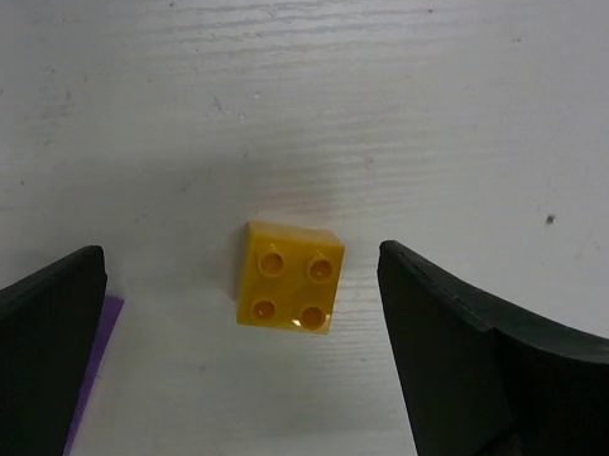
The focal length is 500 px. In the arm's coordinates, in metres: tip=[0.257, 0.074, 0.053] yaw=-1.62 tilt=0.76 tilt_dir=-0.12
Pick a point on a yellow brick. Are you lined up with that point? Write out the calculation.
Yellow brick: pixel (291, 277)
Spot straight below the gripper: (239, 240)
Gap right in the picture ≈ 0.017 m
Gap up in the picture ≈ -0.011 m
Picture right, in the arm's axes = (cos(yaw), sin(yaw)) = (cos(-1.62), sin(-1.62)) = (-0.049, -0.999)
Picture up, in the arm's axes = (-sin(yaw), cos(yaw)) = (0.999, -0.049)
Move = gap right · picture right + gap up · picture up = 0.017 · (-0.049, -0.999) + (-0.011) · (0.999, -0.049) = (-0.012, -0.016) m
New position = tip + move = (0.257, 0.074) + (-0.012, -0.016) = (0.245, 0.058) m
Distance to move = √((-0.012)² + (-0.016)²) = 0.02000 m
Lined up (within 0.02 m)? 0.02000 ≥ 0.02, so no
